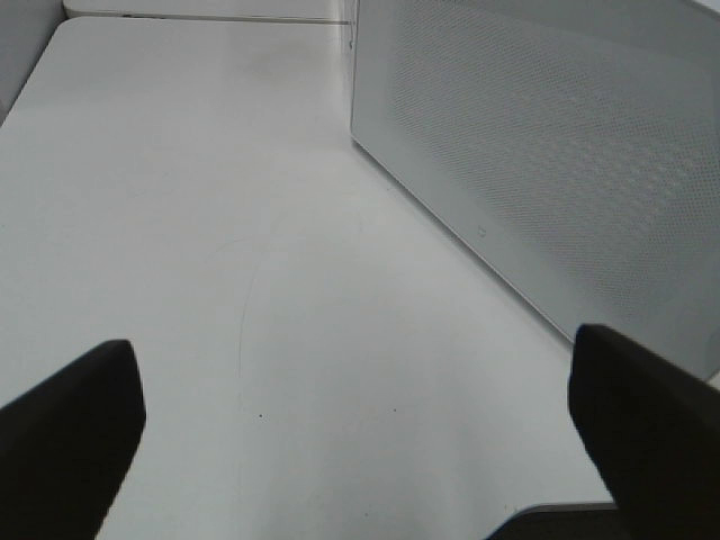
Depth estimate for the spot at pixel 114,309, please. No need to be exact. Spell it out. Four hundred twenty-three millimetres
Distance of the spot at pixel 106,496 from the lens? No need to be exact. Spell it out. One hundred six millimetres
Find the real distance, not the image one, between the spot at pixel 70,136 and the spot at pixel 106,496. No need to be exact. Spell it out. Five hundred thirty millimetres
